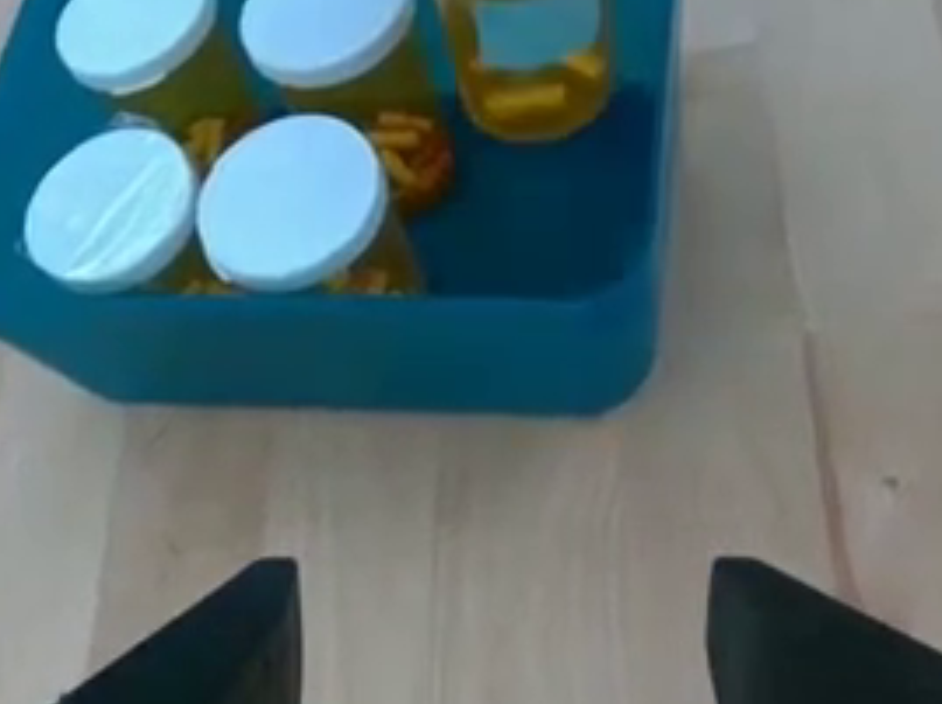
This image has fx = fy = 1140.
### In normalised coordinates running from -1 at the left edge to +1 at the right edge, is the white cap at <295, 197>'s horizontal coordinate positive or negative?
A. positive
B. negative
B. negative

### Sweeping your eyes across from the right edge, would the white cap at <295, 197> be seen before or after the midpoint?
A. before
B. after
B. after

